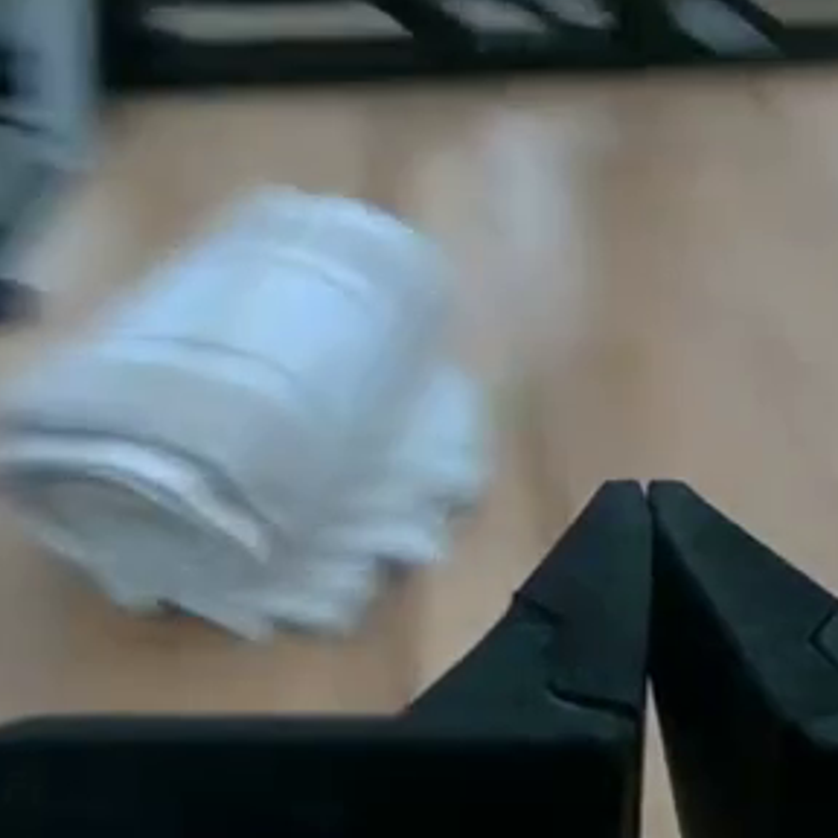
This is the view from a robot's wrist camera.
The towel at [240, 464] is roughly 141 mm across.
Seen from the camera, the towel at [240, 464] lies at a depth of 245 mm.
